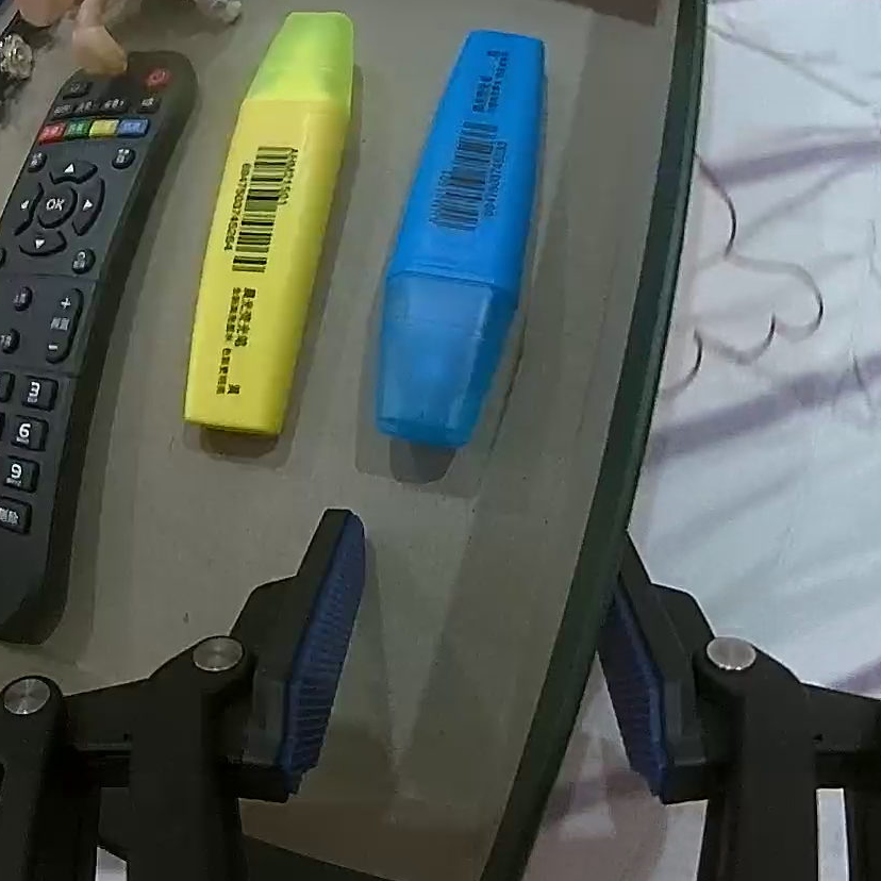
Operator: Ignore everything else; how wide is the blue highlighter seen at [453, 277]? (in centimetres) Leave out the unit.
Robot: 2.5
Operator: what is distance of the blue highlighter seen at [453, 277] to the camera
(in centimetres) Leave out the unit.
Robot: 12.2
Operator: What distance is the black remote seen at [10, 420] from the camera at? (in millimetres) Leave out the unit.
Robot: 117
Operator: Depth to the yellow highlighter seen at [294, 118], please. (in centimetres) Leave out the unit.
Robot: 13.3
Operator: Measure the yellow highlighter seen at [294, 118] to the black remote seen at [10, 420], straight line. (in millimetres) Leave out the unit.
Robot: 91
